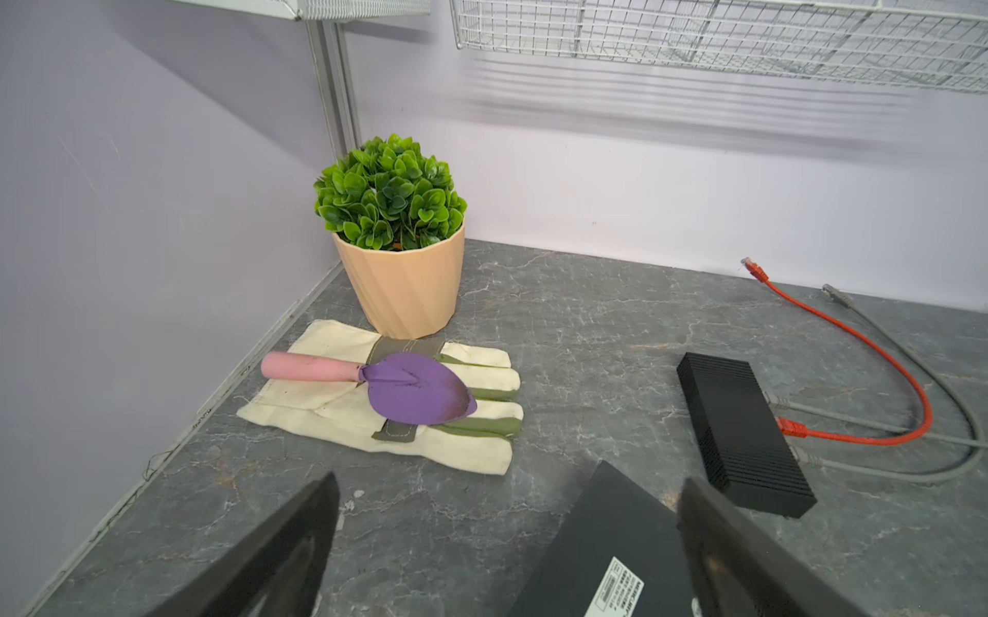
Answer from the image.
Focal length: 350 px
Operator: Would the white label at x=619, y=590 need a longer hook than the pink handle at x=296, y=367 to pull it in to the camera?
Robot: no
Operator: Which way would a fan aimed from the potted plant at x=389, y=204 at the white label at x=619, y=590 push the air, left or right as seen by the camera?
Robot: right
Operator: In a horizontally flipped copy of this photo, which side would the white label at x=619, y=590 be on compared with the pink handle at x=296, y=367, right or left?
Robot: left
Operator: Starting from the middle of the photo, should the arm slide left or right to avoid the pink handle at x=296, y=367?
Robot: right
